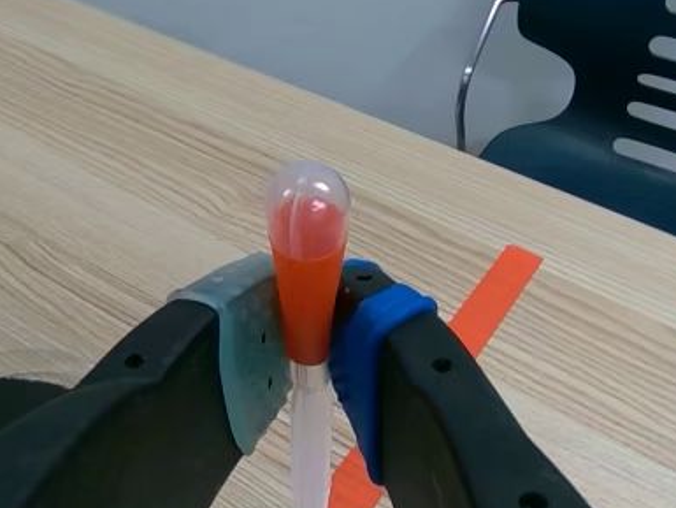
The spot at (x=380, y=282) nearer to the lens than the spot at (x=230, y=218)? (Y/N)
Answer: Y
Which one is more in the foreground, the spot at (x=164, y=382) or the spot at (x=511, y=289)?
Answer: the spot at (x=164, y=382)
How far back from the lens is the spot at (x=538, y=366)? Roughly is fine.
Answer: 30 cm
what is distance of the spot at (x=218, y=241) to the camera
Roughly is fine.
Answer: 35 cm
